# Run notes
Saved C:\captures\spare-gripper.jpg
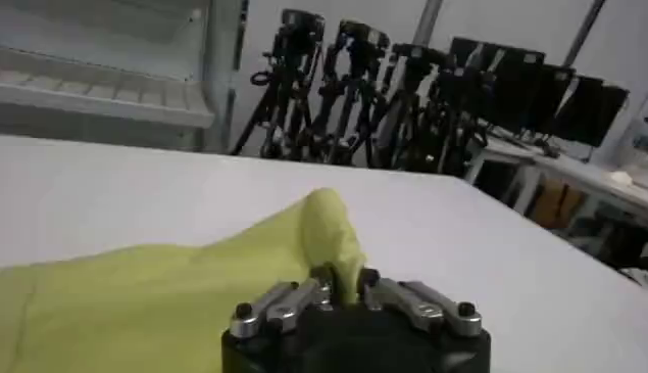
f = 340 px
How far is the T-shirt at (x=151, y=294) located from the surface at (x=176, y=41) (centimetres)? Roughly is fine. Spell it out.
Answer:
One hundred twelve centimetres
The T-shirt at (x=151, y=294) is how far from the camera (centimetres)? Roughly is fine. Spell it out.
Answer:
Twenty-three centimetres
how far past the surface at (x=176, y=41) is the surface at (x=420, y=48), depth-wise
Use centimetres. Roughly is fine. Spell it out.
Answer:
Eighteen centimetres
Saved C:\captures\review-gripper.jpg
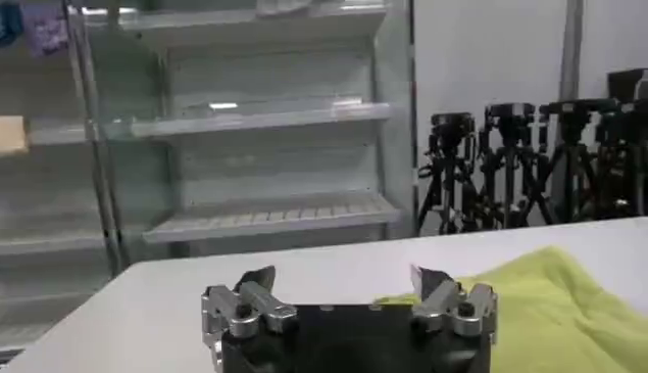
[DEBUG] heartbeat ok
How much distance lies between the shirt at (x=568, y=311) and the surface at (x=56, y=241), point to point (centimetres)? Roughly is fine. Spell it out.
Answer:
One hundred thirty-eight centimetres
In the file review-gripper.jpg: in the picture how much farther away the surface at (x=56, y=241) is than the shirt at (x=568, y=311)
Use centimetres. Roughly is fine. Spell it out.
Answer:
Seventy-four centimetres
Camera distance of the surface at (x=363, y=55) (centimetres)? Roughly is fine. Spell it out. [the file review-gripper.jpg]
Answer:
One hundred fifty centimetres
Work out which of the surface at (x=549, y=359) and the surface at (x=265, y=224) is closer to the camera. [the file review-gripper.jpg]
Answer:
The surface at (x=549, y=359)
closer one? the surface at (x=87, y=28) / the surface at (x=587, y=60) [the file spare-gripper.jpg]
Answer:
The surface at (x=87, y=28)
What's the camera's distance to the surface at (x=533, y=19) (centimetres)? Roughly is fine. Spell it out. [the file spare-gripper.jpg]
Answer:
Two hundred three centimetres
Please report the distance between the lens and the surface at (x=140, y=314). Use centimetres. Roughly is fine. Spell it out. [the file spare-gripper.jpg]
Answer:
Twenty-two centimetres
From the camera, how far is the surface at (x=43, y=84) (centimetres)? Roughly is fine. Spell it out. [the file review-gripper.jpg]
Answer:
One hundred forty centimetres
